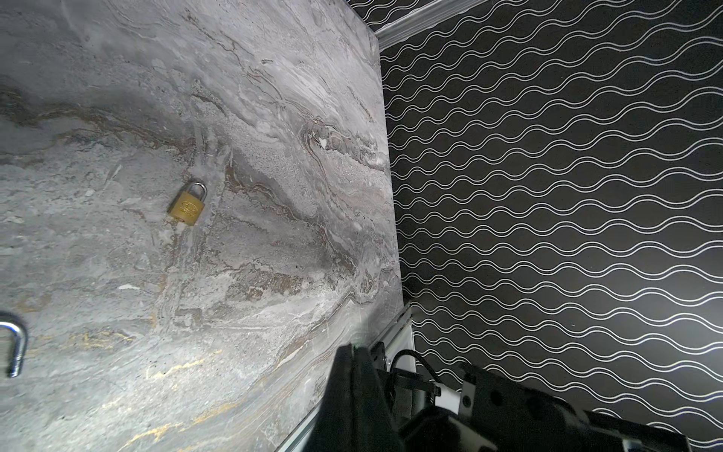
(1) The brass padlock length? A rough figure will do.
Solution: 44 mm
